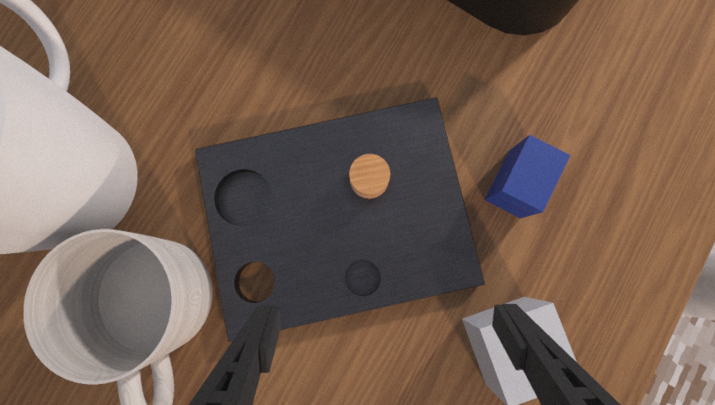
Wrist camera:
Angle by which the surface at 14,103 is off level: 89°
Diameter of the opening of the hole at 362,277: 21 millimeters
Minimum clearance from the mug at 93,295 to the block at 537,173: 172 millimeters
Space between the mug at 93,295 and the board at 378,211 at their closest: 6 millimeters
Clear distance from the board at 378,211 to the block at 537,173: 15 millimeters
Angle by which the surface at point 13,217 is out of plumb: 2°
